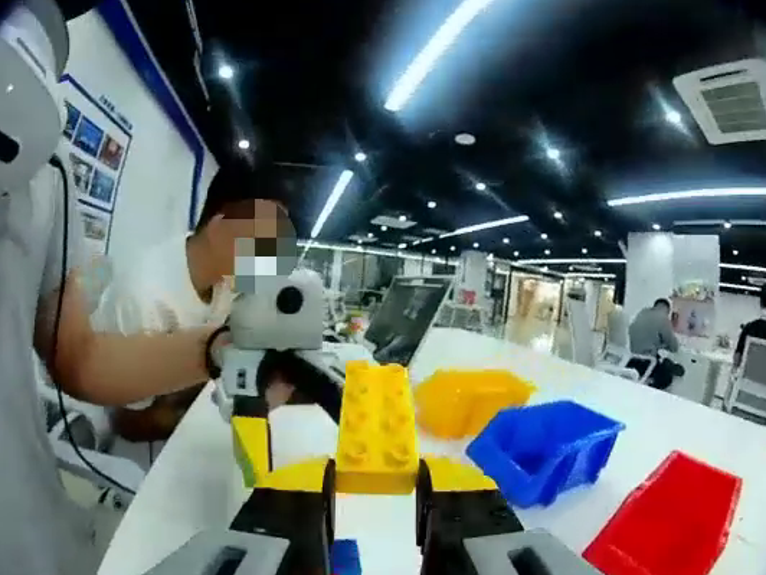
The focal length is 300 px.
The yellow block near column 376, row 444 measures 31 mm across.
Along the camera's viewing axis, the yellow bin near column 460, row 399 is 412 mm out.
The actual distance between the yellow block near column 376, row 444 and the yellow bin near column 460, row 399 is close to 331 mm.
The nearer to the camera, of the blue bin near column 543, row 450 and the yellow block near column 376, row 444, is the yellow block.
